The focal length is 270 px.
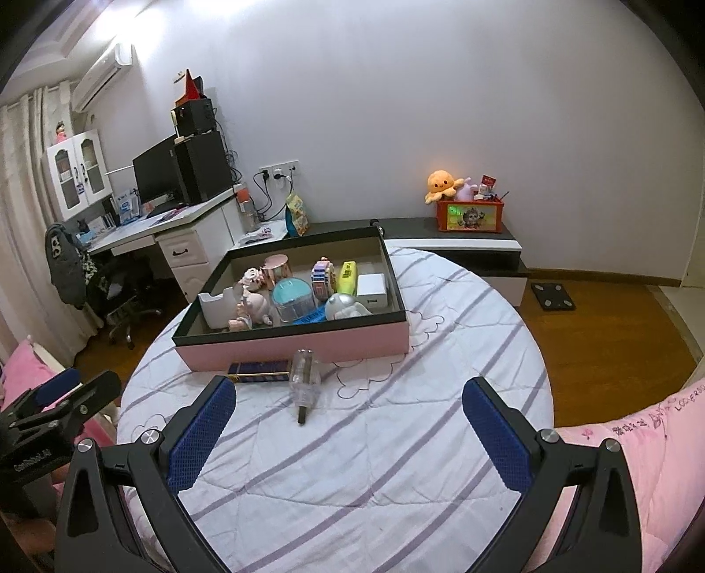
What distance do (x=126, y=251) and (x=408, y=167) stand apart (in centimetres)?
171.3

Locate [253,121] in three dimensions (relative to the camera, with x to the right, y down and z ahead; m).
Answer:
(-0.529, -1.019, 1.225)

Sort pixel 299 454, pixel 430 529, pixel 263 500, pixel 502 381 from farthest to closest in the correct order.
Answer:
pixel 502 381 → pixel 299 454 → pixel 263 500 → pixel 430 529

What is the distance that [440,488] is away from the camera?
169 millimetres

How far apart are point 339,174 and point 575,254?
159.0 cm

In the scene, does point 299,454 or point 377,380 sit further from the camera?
point 377,380

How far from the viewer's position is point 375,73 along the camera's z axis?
3.249 feet

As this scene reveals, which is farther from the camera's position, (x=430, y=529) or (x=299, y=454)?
(x=299, y=454)

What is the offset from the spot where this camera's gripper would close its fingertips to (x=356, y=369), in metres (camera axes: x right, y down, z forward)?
(0.009, 0.036, 0.159)

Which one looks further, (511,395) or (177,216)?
(177,216)

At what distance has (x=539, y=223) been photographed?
4.170ft

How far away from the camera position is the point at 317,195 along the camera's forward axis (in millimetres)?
1455

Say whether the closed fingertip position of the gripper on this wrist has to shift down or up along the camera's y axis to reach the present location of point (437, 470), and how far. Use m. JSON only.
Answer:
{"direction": "down", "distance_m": 0.100}

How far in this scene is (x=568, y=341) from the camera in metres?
1.035

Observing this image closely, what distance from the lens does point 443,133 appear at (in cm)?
112.7

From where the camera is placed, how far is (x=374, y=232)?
450 mm

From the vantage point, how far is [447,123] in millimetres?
1089

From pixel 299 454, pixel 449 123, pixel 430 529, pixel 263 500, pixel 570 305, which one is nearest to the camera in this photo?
pixel 430 529

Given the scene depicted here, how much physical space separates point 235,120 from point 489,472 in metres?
1.769

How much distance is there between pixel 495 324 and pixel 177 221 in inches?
52.09

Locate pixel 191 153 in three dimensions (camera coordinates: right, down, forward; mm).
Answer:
(-787, -751, 1059)

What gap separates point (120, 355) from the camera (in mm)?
1446

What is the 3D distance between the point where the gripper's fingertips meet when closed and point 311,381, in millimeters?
134

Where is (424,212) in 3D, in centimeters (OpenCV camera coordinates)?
(42.5, -49.7, 140.6)

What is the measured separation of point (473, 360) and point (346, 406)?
14.3 centimetres

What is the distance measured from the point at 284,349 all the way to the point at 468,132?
140.0 centimetres

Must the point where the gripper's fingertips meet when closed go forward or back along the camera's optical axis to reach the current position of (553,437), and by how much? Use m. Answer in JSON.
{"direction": "back", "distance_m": 0.071}
